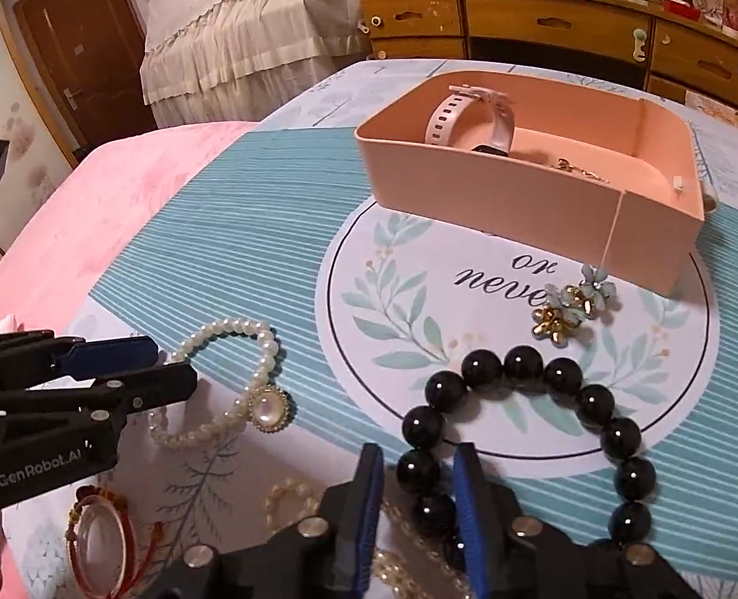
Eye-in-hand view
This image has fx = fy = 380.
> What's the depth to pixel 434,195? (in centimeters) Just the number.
19.1
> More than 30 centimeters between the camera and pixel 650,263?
No
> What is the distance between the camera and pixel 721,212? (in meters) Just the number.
0.163
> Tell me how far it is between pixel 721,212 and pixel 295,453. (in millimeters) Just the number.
285
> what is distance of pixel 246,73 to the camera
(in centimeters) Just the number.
127.8
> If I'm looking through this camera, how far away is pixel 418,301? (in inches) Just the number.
6.7
